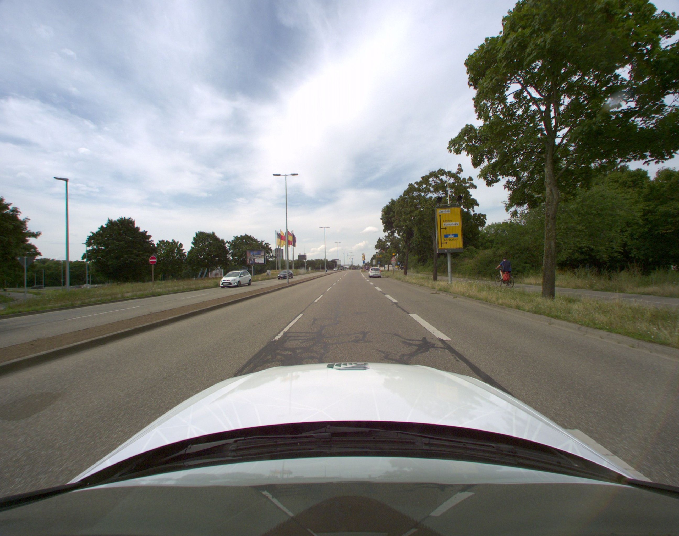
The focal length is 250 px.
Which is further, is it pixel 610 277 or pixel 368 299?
pixel 610 277

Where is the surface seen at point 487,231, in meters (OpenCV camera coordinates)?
(39.13, -9.44, 69.33)

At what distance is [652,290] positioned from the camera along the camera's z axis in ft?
33.7

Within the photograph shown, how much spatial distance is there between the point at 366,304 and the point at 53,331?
9.87 meters

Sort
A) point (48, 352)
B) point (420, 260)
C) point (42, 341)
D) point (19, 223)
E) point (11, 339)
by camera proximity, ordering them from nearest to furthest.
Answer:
point (48, 352) → point (42, 341) → point (11, 339) → point (19, 223) → point (420, 260)

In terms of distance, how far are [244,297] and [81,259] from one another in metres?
58.2

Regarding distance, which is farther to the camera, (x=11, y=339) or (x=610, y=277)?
(x=610, y=277)

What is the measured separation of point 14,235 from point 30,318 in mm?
23862

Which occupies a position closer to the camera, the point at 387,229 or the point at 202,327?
the point at 202,327

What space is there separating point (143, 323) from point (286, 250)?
17.1 m

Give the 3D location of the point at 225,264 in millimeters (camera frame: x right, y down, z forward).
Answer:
(-34955, -544, 74748)

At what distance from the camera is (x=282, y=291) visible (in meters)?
17.4

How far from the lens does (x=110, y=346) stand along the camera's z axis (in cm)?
534

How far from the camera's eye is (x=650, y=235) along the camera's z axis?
2233 centimetres

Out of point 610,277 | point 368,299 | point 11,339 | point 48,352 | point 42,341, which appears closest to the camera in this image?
point 48,352

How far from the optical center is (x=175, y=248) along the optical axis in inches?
2779

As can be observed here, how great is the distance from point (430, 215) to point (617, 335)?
16125 millimetres

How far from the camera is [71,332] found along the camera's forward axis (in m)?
7.00

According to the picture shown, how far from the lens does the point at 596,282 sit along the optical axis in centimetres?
1333

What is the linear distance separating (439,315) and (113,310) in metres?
14.1

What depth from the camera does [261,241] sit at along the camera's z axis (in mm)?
77567

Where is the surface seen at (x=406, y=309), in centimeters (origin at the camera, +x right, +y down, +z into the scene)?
(229, 156, 931)

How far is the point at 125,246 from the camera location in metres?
52.1
